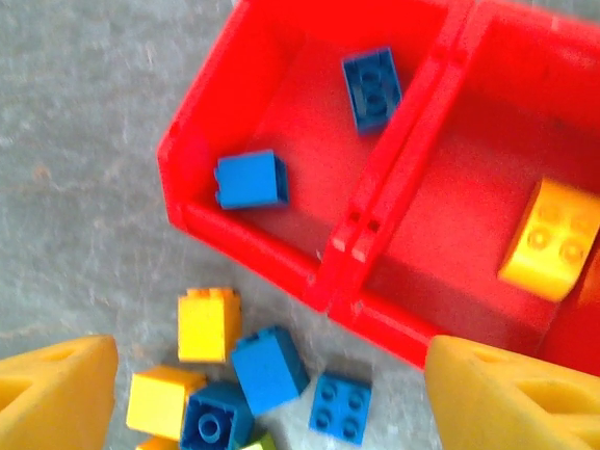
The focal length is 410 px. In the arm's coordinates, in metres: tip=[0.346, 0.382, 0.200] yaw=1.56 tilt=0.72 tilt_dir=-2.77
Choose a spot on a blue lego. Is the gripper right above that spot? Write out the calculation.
Blue lego: at (252, 180)
Where the gripper would land: (349, 316)
Error right in the image ≈ -0.060 m
Error up in the image ≈ 0.082 m
Image right, in the arm's axes = (cos(yaw), sin(yaw)) = (cos(1.56), sin(1.56)) = (0.011, 1.000)
Image up, in the arm's axes = (-sin(yaw), cos(yaw)) = (-1.000, 0.011)
Move = error right × image right + error up × image up = -0.060 × (0.011, 1.000) + 0.082 × (-1.000, 0.011) = (-0.083, -0.059) m
Goal = tip + move = (0.346, 0.382) + (-0.083, -0.059) = (0.263, 0.323) m
Distance to move = √((-0.083)² + (-0.059)²) = 0.102 m
Lined up (within 0.02 m)? 0.102 ≥ 0.02, so no
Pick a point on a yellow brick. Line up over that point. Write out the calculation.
Yellow brick: at (161, 388)
Where the gripper would land: (349, 316)
Error right in the image ≈ -0.121 m
Error up in the image ≈ -0.048 m
Image right, in the arm's axes = (cos(yaw), sin(yaw)) = (cos(1.56), sin(1.56)) = (0.011, 1.000)
Image up, in the arm's axes = (-sin(yaw), cos(yaw)) = (-1.000, 0.011)
Move = error right × image right + error up × image up = -0.121 × (0.011, 1.000) + (-0.048) × (-1.000, 0.011) = (0.047, -0.122) m
Goal = tip + move = (0.346, 0.382) + (0.047, -0.122) = (0.393, 0.260) m
Distance to move = √(0.047² + (-0.122)²) = 0.131 m
Lined up to begin with (within 0.02 m)? 0.131 ≥ 0.02, so no
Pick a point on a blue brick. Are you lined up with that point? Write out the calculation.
Blue brick: at (270, 371)
Where the gripper would land: (349, 316)
Error right in the image ≈ -0.049 m
Error up in the image ≈ -0.034 m
Image right, in the arm's axes = (cos(yaw), sin(yaw)) = (cos(1.56), sin(1.56)) = (0.011, 1.000)
Image up, in the arm's axes = (-sin(yaw), cos(yaw)) = (-1.000, 0.011)
Move = error right × image right + error up × image up = -0.049 × (0.011, 1.000) + (-0.034) × (-1.000, 0.011) = (0.033, -0.049) m
Goal = tip + move = (0.346, 0.382) + (0.033, -0.049) = (0.379, 0.333) m
Distance to move = √(0.033² + (-0.049)²) = 0.059 m
Lined up (within 0.02 m)? 0.059 ≥ 0.02, so no
